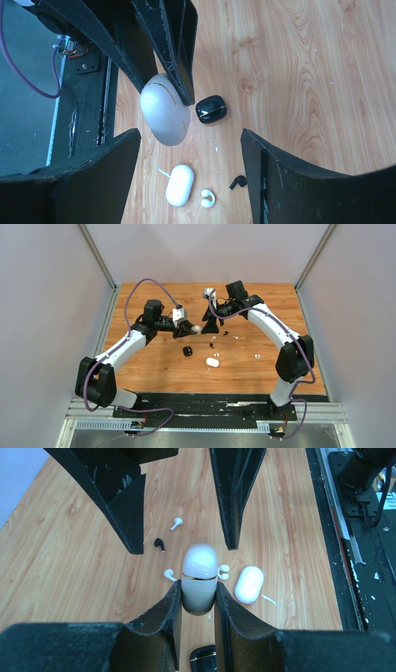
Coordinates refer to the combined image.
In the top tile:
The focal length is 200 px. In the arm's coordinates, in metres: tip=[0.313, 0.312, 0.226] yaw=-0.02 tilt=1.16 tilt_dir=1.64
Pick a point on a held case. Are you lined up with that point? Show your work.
Held case: at (164, 110)
Where the gripper would land if lowered vertically: (188, 135)
Error right in the picture ~ -0.010 m
Error up in the picture ~ 0.014 m
Picture right, in the arm's axes = (cos(yaw), sin(yaw)) = (cos(-0.02), sin(-0.02)) = (1.000, -0.020)
Picture up, in the arm's axes = (-sin(yaw), cos(yaw)) = (0.020, 1.000)
Move = error right * picture right + error up * picture up = -0.010 * (1.000, -0.020) + 0.014 * (0.020, 1.000) = (-0.010, 0.014) m
Goal = tip + move = (0.313, 0.312) + (-0.010, 0.014) = (0.303, 0.326) m
Distance to move = sqrt((-0.010)**2 + 0.014**2) = 0.017 m
Lined up (within 0.02 m)? 0.017 < 0.02, so yes
